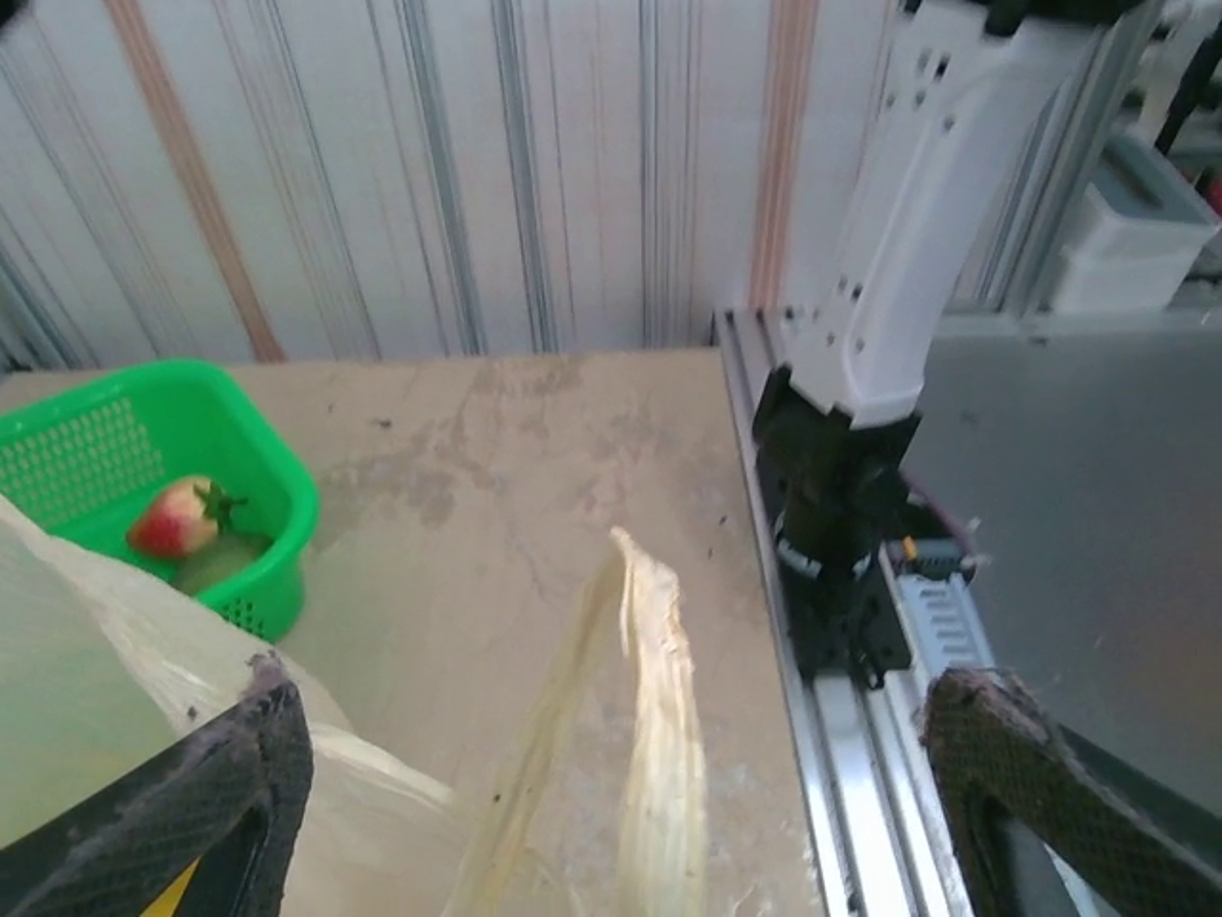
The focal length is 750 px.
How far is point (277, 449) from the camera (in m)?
0.49
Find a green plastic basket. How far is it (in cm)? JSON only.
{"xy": [90, 453], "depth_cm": 55.2}
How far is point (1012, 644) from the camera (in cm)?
46.6
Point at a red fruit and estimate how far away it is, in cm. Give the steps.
Location: (180, 524)
Edge pixels: (153, 555), (216, 483)
Size in the image = sqrt((216 - 153)^2 + (555 - 483)^2) = 96 px
Physical size ≈ 6.4 cm
Distance = focal length * physical size / size in the image = 750 * 6.4 / 96 = 50.0 cm
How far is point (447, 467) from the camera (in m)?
0.61
